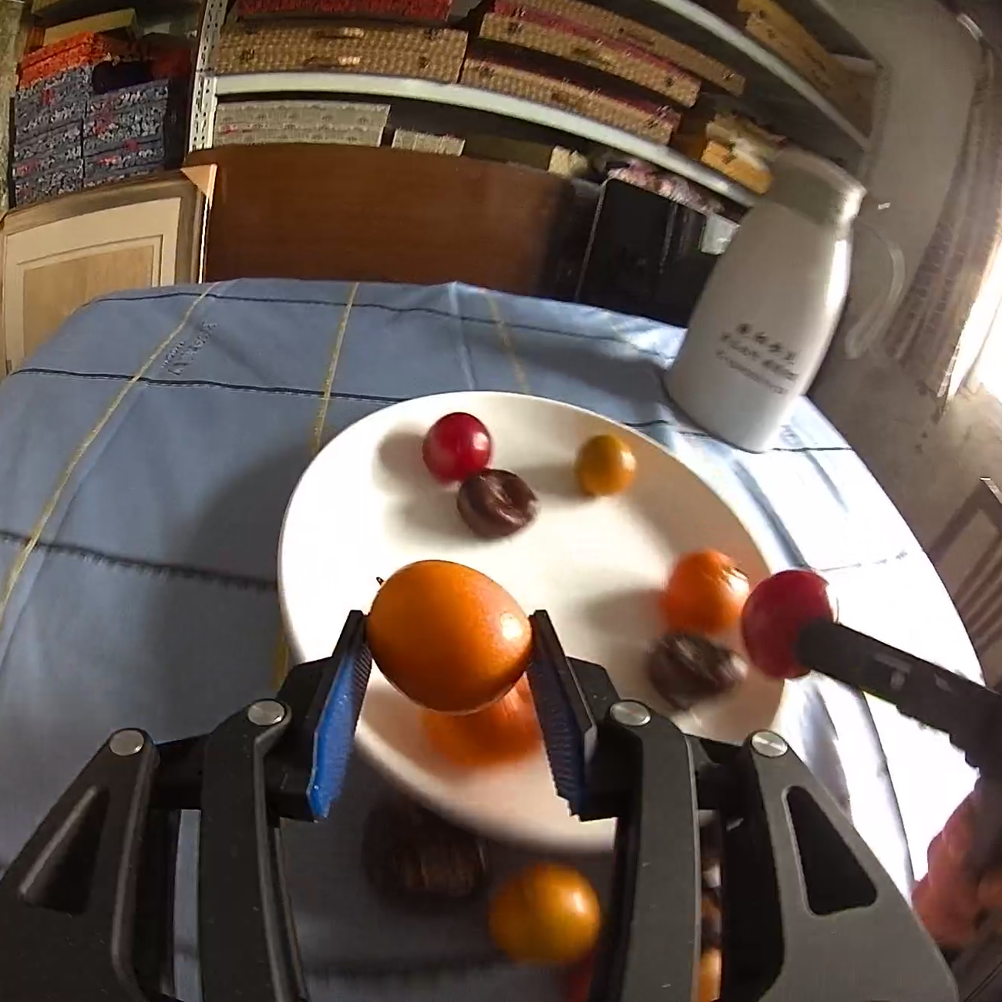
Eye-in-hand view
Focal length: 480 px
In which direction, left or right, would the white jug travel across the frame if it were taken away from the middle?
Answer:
right
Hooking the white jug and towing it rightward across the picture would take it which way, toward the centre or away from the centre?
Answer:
away from the centre
